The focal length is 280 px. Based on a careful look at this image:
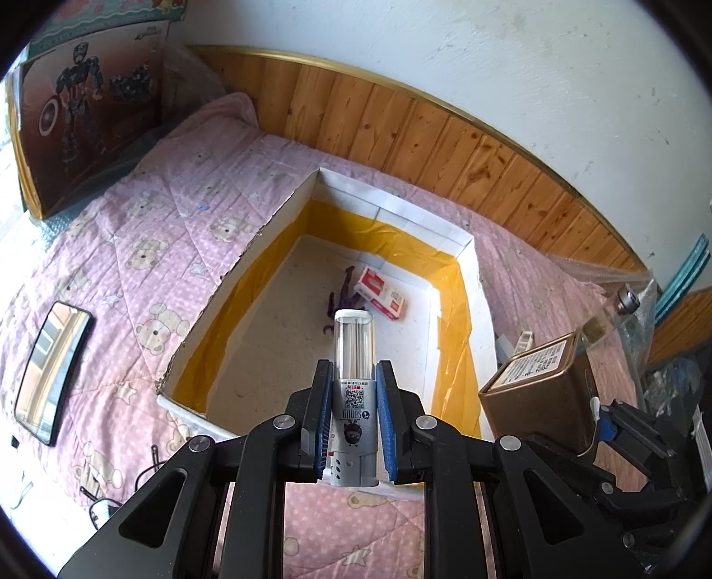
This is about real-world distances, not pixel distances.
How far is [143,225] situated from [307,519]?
434 millimetres

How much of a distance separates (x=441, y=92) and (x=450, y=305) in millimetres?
485

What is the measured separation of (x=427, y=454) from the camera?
2.72 inches

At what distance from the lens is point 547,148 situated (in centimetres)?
50.1

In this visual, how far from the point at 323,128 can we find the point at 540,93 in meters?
0.54

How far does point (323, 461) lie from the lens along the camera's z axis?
68mm

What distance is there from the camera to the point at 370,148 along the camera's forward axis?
61.5 cm

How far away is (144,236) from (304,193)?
0.24 metres

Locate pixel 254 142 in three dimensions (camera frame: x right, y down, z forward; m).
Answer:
(-0.238, -0.351, 0.566)

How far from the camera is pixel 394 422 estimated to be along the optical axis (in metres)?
0.08

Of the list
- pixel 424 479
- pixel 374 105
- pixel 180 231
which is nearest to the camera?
pixel 424 479

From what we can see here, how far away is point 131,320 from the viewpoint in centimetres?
24.1

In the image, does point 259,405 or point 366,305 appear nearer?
point 259,405

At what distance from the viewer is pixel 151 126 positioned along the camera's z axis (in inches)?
19.29

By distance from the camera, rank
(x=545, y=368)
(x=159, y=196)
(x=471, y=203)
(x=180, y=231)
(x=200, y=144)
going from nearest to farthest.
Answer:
(x=545, y=368) → (x=180, y=231) → (x=159, y=196) → (x=200, y=144) → (x=471, y=203)

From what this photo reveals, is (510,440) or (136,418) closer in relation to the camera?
(510,440)

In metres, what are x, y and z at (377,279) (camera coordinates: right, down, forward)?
(0.027, -0.013, 0.358)

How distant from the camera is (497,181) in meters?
0.60

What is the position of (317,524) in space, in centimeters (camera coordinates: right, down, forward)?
(-3.4, 21.1, 18.3)

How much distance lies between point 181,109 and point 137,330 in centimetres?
62.1

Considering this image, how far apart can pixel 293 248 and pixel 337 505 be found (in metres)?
0.32

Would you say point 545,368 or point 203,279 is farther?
point 203,279

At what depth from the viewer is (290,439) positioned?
7.3 centimetres
